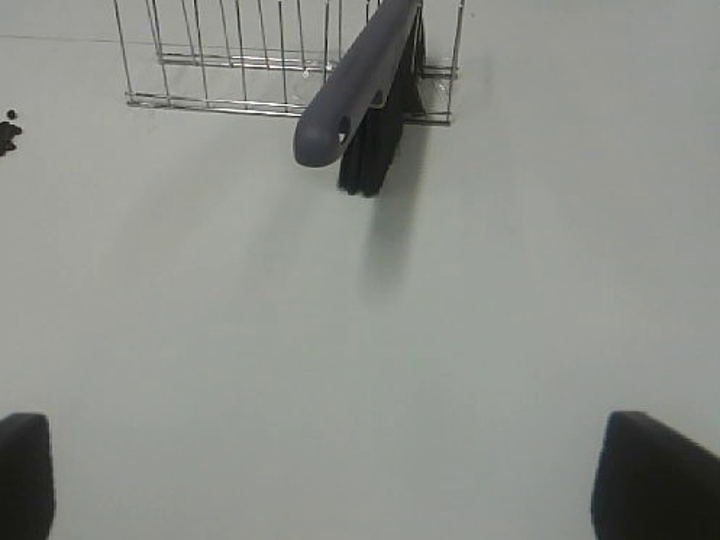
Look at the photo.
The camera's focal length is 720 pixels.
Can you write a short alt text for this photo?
A dark grey handle-like object leans by a metal wire rack on a plain pale surface, seen from between two dark gripper fingers.
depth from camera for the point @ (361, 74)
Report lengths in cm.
47.2
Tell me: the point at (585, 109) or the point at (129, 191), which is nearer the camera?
point at (129, 191)
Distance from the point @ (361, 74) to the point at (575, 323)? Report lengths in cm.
21.7
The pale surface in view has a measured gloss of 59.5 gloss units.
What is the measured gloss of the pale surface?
The pale surface has a measured gloss of 59.5 gloss units.
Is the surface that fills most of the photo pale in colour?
Yes, most of the photo shows a pale, whitish surface.
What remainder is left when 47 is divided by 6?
A remainder of 5
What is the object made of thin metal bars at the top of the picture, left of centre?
It looks like a wire rack or basket.
